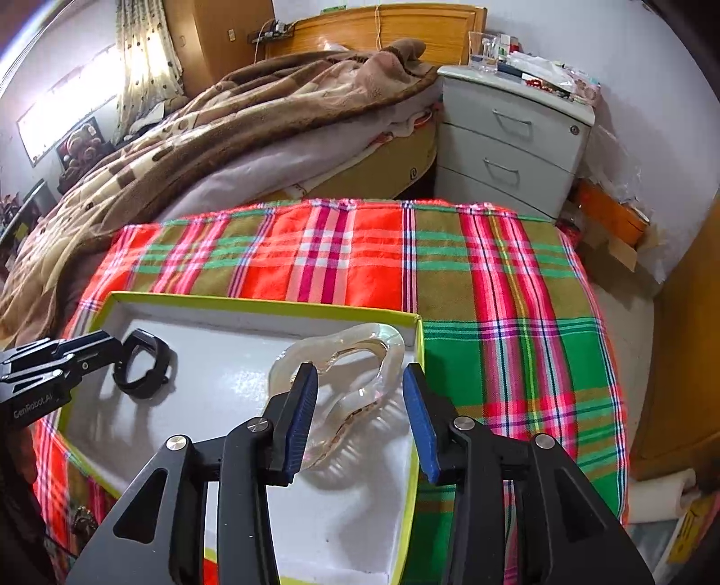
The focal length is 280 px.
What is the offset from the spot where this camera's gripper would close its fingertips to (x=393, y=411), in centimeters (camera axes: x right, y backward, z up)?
(1.9, -2.0, -2.6)

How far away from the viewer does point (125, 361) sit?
17.3cm

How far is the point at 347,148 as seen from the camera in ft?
1.689

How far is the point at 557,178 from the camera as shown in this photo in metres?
0.496

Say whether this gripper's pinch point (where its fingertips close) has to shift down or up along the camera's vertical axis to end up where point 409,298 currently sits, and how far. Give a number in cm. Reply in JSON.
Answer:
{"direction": "up", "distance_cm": 3.9}

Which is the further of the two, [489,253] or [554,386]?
[489,253]

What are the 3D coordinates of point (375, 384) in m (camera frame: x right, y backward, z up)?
(0.008, -0.123, -0.037)

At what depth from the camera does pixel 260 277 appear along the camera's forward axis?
21.1cm

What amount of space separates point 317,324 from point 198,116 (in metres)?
1.005

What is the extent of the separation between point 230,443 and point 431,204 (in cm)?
24.7

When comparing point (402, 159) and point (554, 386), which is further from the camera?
point (402, 159)

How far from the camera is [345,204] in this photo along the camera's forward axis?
251mm

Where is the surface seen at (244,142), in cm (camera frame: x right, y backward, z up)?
(-20.6, -41.1, 28.8)

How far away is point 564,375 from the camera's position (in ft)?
0.473

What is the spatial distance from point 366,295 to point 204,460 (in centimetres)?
15.0

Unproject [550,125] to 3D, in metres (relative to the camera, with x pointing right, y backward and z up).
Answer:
(0.437, -0.417, 0.401)

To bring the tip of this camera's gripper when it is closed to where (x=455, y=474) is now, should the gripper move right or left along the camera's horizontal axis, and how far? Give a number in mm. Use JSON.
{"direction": "right", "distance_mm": 26}

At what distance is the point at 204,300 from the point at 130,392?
10.1 cm

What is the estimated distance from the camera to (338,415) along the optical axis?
0.121 meters

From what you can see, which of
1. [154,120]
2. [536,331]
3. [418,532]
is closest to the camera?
[418,532]

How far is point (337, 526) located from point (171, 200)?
515mm

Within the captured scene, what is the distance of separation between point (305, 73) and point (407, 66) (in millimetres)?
395

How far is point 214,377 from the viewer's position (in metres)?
0.167

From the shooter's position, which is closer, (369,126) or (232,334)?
(232,334)

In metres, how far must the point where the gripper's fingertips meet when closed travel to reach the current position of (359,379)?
0.034

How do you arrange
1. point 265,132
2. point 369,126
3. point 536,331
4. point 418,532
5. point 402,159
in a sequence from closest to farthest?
1. point 418,532
2. point 536,331
3. point 265,132
4. point 369,126
5. point 402,159

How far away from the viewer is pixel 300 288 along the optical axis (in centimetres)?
20.1
